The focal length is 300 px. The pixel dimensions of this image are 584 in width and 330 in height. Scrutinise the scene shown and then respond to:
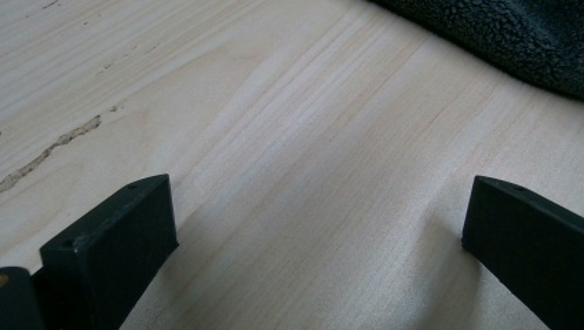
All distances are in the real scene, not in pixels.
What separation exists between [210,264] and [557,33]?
16.1 cm

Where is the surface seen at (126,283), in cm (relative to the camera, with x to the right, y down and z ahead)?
(-3.7, 2.6, 6.6)

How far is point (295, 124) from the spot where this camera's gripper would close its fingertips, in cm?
2.6

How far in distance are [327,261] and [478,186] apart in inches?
1.95

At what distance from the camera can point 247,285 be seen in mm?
93

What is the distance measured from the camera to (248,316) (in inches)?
3.51

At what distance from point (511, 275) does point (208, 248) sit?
85 mm

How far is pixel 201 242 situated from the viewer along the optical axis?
9.9cm

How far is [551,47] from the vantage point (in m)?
0.12

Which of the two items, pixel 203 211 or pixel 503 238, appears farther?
pixel 203 211

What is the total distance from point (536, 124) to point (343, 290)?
103 mm

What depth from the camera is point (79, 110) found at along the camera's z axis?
121 mm

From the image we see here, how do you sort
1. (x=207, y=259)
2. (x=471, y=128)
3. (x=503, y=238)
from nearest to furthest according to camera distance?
(x=503, y=238) < (x=207, y=259) < (x=471, y=128)

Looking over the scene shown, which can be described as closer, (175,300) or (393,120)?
(175,300)

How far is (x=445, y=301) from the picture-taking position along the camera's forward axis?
9.1cm

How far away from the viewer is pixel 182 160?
0.11 m

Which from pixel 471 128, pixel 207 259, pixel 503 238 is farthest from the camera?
pixel 471 128

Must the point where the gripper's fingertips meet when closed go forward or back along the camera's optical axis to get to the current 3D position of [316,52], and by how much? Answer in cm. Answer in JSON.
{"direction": "forward", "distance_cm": 2.3}

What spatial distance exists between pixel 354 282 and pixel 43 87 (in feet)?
0.48

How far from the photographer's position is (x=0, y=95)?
125mm

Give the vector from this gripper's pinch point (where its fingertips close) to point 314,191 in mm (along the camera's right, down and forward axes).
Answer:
(-2, 2, -7)

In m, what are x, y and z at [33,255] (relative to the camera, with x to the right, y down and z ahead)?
(-0.084, 0.029, 0.096)

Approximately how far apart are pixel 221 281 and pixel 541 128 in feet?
0.44

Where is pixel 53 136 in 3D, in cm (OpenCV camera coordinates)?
(-9.3, -1.1, 11.5)

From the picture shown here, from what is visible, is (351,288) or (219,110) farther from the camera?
(219,110)

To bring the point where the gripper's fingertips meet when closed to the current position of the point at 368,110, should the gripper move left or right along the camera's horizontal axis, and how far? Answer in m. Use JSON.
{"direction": "right", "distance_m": 0.022}

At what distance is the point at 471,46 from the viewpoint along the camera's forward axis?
0.446 feet
